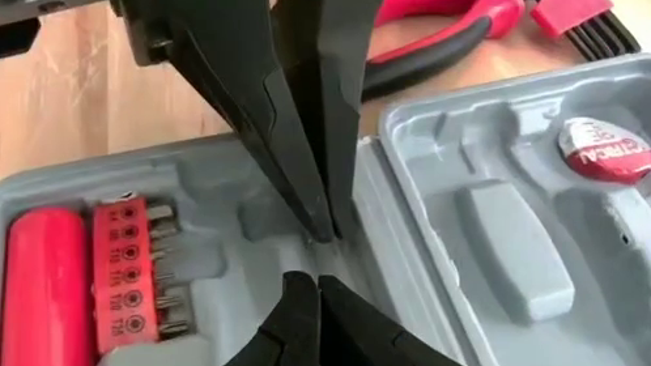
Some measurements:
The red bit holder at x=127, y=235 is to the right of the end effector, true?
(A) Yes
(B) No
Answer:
(B)
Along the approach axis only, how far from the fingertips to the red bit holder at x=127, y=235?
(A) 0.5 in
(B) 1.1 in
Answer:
(B)
